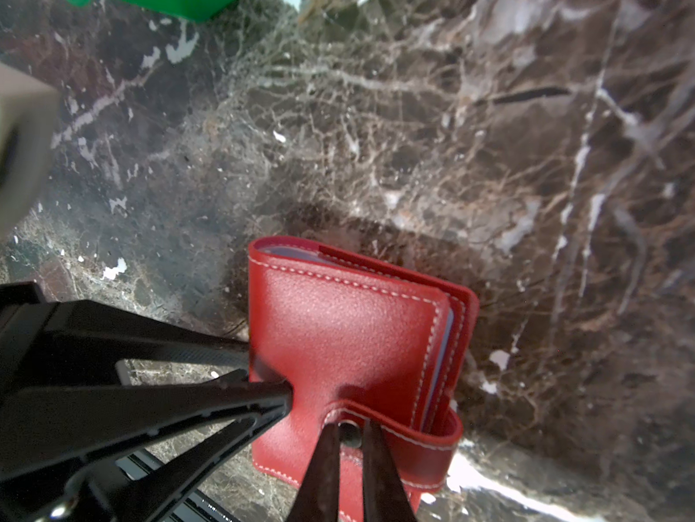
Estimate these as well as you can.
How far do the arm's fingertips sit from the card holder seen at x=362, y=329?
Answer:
The fingertips are 34mm from the card holder seen at x=362, y=329.
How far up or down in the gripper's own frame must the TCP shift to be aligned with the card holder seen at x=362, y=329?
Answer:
The TCP, moving up or down in the gripper's frame to center on the card holder seen at x=362, y=329, needs to go 31mm up.
